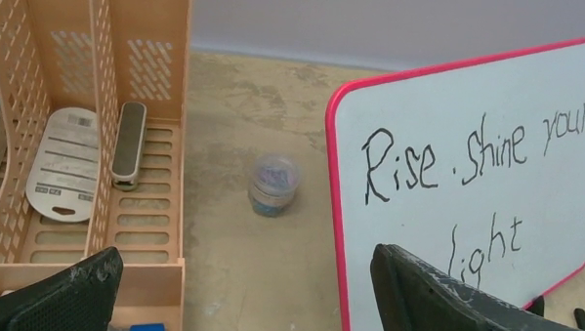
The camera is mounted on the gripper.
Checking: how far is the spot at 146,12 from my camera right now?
44.5cm

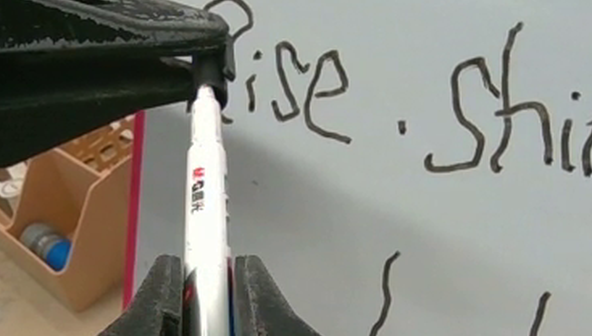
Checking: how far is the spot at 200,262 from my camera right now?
13.5cm

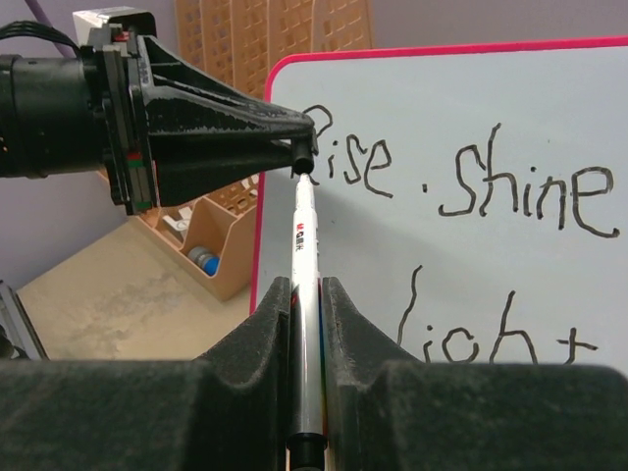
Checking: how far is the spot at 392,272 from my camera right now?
30.0cm

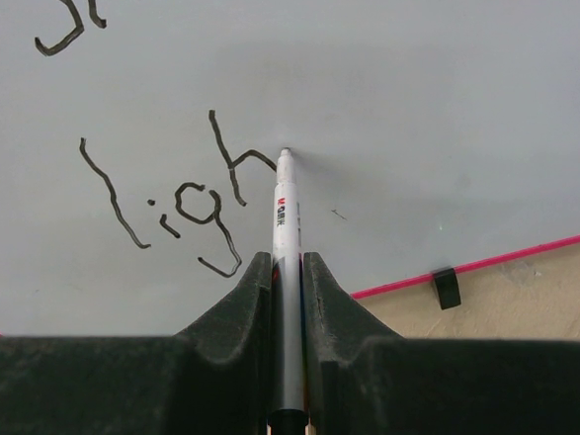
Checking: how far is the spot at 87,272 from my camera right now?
24.2cm

